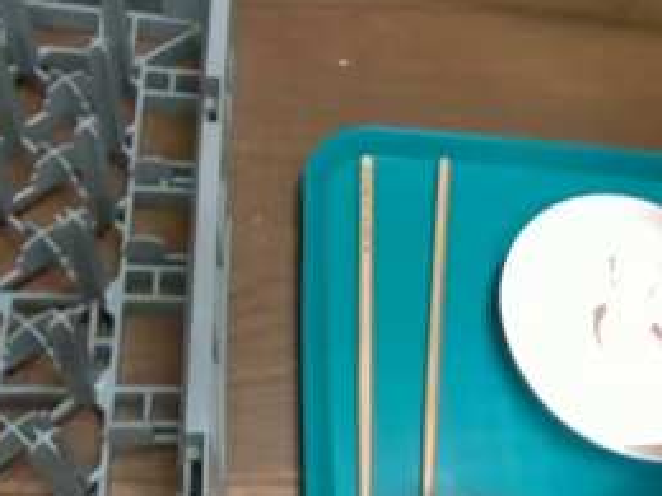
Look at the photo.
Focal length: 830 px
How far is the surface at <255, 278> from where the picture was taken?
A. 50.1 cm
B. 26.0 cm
A.

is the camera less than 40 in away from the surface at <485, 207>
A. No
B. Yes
B.

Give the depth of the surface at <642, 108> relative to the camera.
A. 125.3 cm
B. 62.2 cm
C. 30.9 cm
B.

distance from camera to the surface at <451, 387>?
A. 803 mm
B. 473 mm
B.

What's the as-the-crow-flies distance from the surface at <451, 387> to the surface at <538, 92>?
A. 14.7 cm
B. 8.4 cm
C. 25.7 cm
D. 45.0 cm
C.

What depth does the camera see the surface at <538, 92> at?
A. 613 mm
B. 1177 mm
A.

